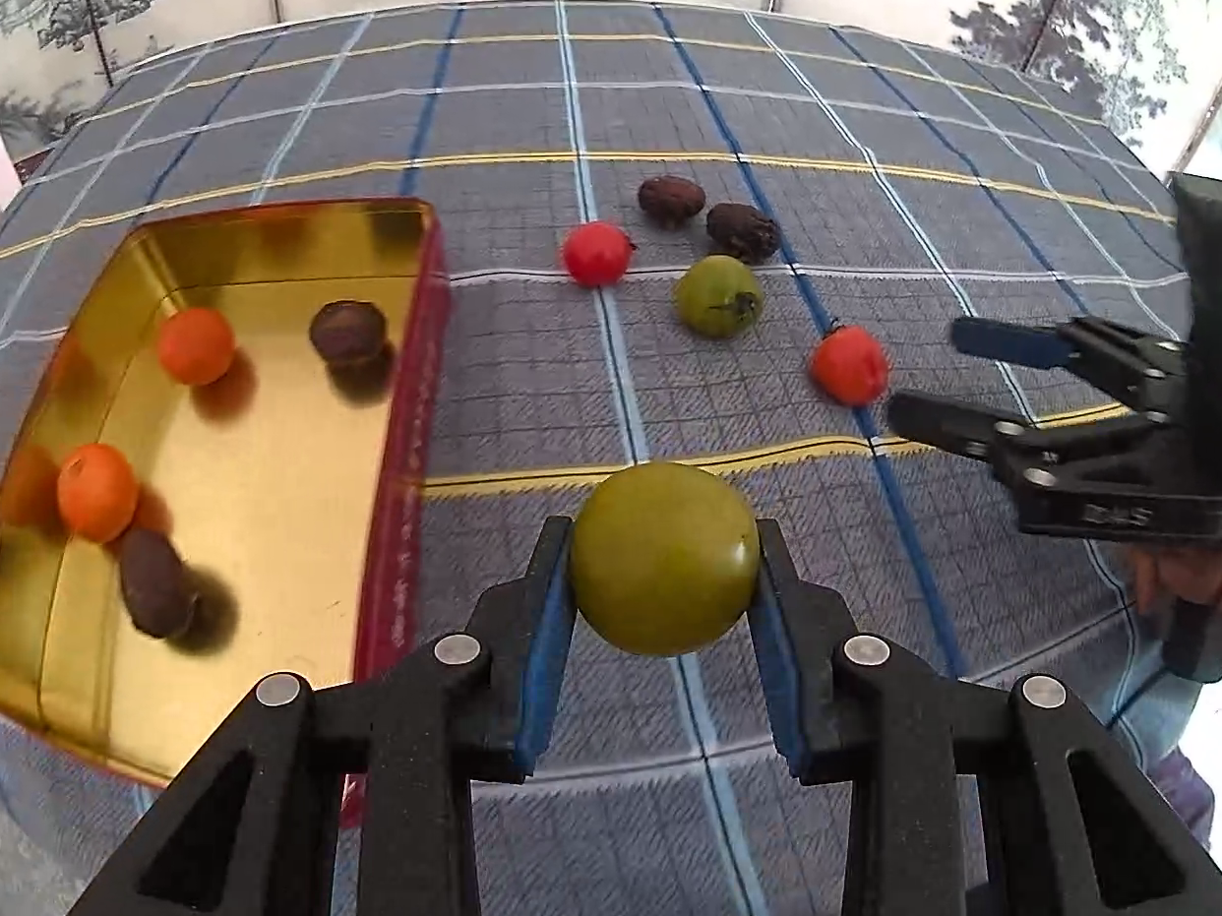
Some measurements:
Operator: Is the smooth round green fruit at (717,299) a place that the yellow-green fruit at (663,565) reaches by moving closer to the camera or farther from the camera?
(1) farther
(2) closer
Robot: (1)
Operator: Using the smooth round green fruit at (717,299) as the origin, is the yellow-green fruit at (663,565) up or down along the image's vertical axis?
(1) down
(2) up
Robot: (1)
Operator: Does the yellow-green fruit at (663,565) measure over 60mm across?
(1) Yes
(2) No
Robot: (2)
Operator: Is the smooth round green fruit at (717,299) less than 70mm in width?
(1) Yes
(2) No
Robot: (1)
